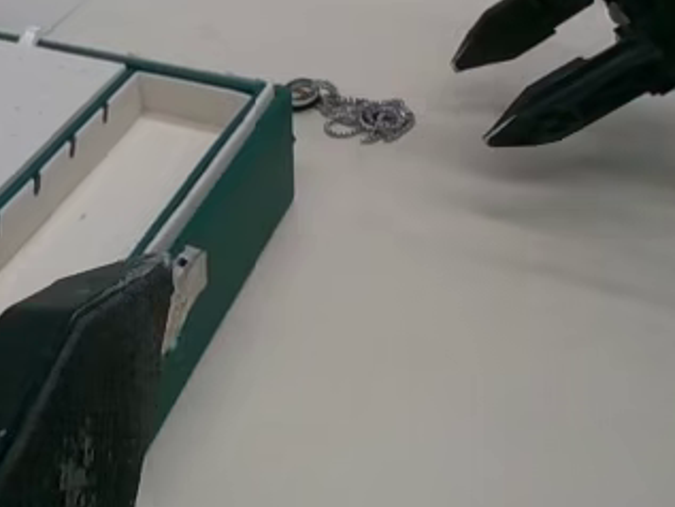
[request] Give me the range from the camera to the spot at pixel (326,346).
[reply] 31.1 cm.
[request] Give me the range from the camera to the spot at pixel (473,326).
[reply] 31.6 cm.
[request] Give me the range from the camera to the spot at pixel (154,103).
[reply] 34.4 cm.
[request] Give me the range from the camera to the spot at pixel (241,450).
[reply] 28.2 cm.
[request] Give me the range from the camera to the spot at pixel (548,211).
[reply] 36.0 cm.
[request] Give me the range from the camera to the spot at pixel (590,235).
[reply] 34.9 cm.
